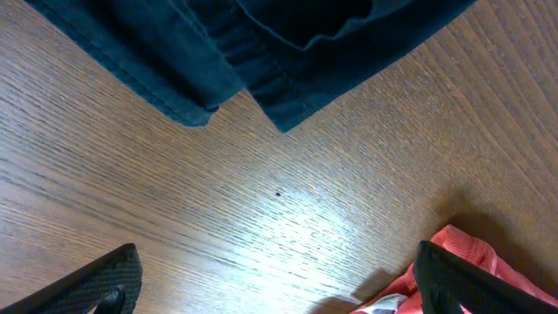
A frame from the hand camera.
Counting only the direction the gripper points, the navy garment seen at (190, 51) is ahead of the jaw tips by 1 inch.
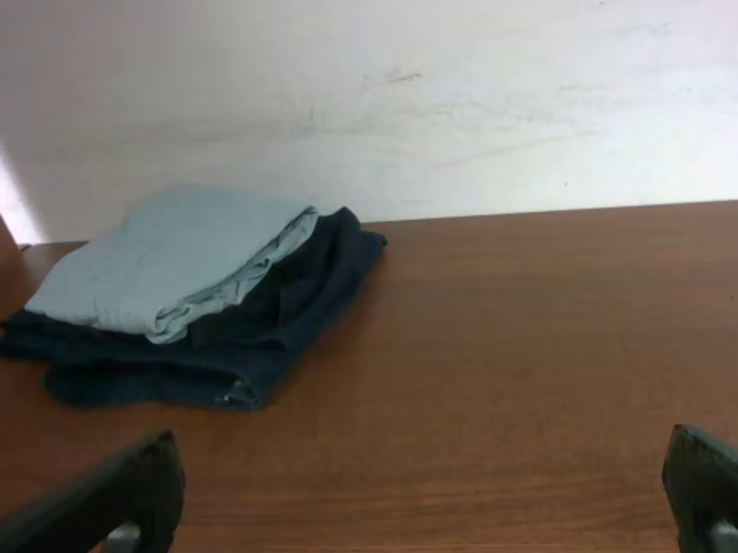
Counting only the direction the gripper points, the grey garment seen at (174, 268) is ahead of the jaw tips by 12 inches.
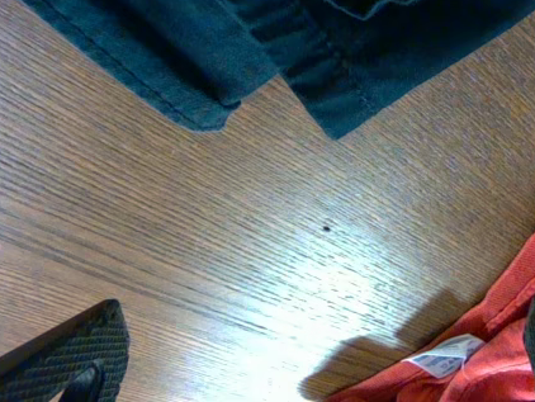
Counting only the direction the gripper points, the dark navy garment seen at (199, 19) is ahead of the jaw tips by 1 inch.
